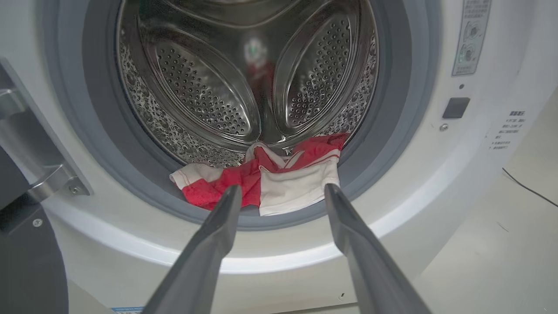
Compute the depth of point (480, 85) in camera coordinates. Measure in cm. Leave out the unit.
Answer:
20.3
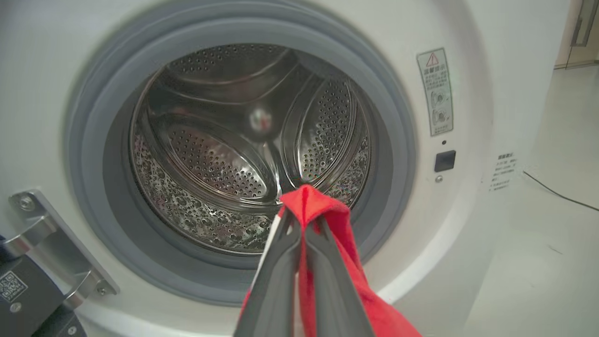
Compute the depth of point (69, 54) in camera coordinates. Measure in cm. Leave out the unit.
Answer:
16.3
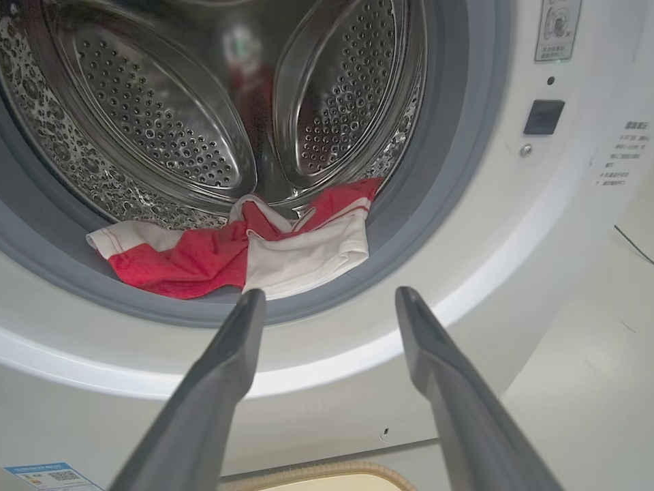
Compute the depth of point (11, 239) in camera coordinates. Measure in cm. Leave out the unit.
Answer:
19.9
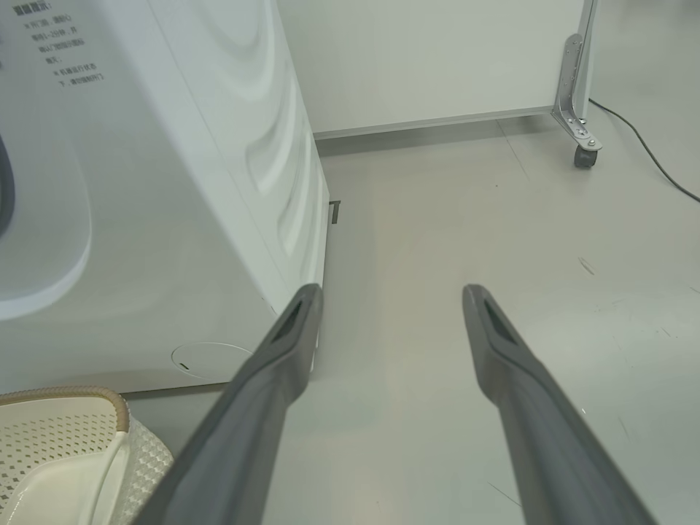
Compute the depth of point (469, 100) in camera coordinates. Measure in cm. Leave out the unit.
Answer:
89.3
